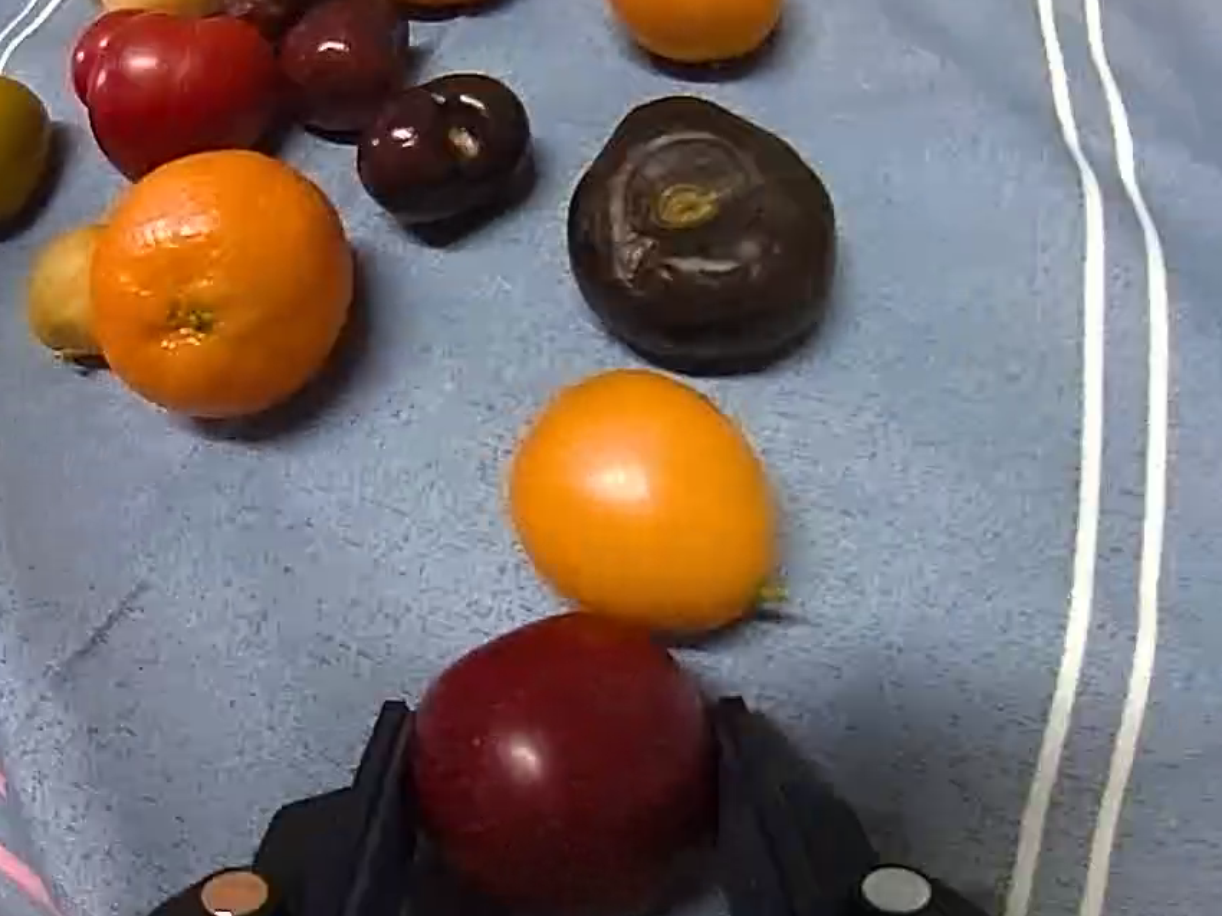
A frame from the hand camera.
Based on the photo, is the small orange fruit near (643,499) too wide to grip with fingers that open to 2 in?
Options: No | Yes
No

For reaching the dark red plum, does the small orange fruit near (643,499) go up or down in the picture?
Options: up | down
down

